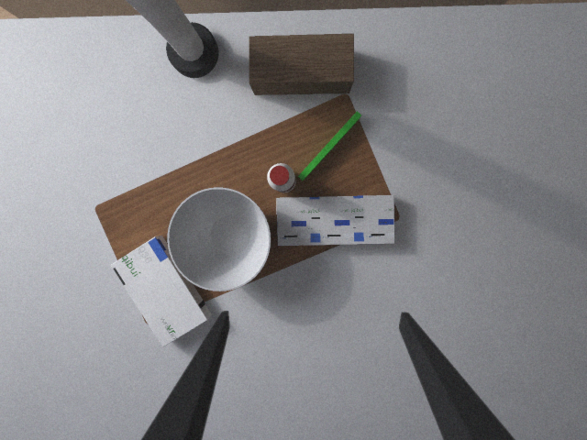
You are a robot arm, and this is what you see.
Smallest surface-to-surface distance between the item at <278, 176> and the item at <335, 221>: 0.010 metres
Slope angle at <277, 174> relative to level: 0°
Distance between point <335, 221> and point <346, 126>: 0.167 metres
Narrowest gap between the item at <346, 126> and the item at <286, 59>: 0.038 metres
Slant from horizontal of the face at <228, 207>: 46°
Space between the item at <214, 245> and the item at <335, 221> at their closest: 0.022 metres
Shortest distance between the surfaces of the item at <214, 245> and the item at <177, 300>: 0.040 metres
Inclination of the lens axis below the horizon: 86°
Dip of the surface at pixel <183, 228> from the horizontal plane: 64°
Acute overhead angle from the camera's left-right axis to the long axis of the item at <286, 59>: 0°
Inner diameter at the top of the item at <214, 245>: 0.163 metres
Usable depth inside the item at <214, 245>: 0.077 metres
